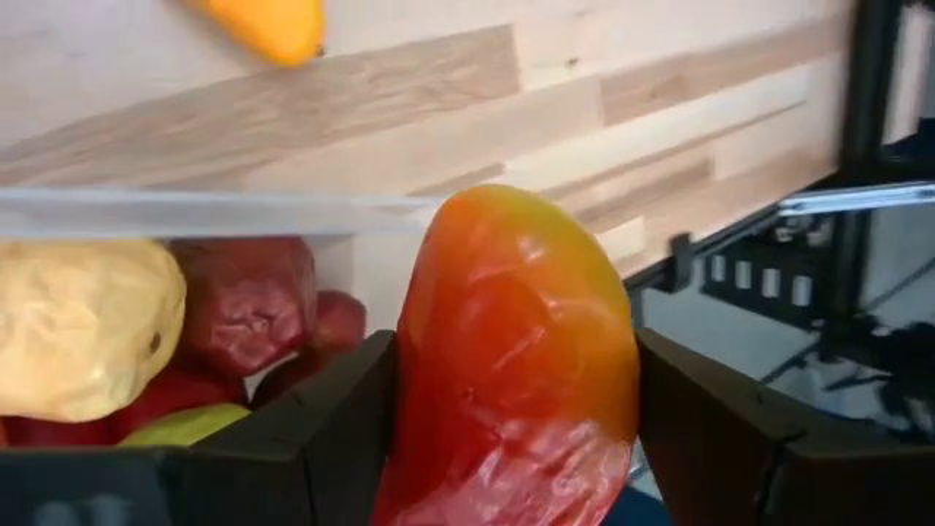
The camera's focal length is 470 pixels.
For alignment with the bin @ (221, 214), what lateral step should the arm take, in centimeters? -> 15.6 cm left
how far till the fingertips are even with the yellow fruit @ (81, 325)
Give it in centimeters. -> around 3.5 cm
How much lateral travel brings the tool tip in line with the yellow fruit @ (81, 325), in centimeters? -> 13.3 cm left
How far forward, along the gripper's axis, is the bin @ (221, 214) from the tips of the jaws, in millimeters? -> around 172 mm
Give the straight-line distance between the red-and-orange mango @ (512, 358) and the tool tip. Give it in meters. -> around 0.021 m
